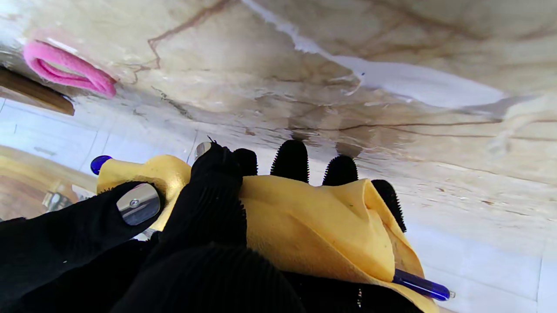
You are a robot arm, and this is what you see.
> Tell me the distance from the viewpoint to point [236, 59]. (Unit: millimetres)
Depth: 72 millimetres.
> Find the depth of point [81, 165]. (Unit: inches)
It's about 26 inches away.
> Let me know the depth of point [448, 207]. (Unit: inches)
Maybe 7 inches.
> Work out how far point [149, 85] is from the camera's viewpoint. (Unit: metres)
Roughly 0.12 metres from the viewpoint.
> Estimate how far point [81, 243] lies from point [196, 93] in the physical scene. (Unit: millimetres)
77 millimetres
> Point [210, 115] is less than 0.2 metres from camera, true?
yes
